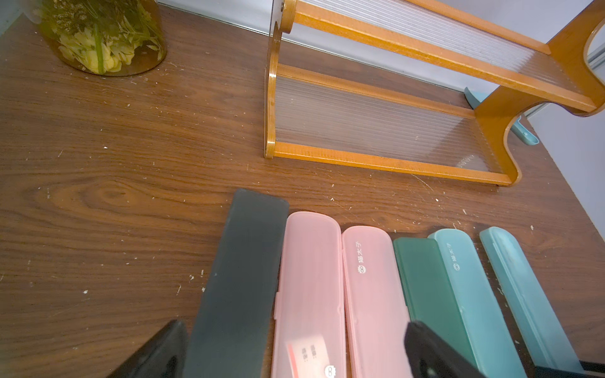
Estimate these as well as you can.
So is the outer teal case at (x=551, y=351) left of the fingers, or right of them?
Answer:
The answer is right.
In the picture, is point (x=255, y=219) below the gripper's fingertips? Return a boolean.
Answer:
False.
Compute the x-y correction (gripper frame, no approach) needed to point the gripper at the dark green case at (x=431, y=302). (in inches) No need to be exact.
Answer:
Move 6 inches right and 5 inches down.
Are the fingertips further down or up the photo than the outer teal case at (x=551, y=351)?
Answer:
In the photo, the fingertips appear further up.
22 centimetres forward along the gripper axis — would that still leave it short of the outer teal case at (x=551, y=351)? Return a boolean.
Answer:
False
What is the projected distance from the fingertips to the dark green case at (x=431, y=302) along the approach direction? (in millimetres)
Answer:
123 millimetres.
